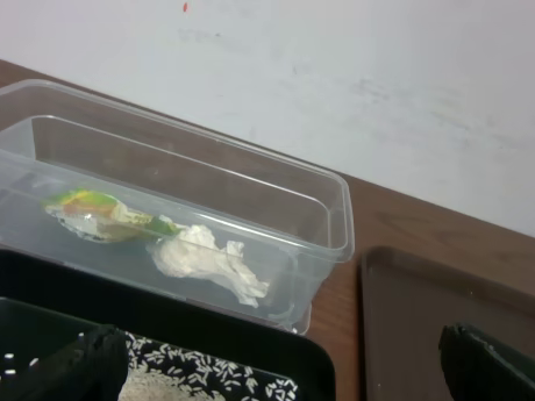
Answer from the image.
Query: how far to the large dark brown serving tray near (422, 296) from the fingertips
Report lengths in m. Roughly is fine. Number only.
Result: 0.37
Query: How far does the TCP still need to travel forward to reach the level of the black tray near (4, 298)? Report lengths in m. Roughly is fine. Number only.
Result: 0.14
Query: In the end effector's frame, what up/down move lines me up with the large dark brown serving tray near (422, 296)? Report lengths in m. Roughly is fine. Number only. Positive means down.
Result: +0.20
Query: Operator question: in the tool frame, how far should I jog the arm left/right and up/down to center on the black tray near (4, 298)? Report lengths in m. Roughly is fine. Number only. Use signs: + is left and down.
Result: [+0.20, +0.11]
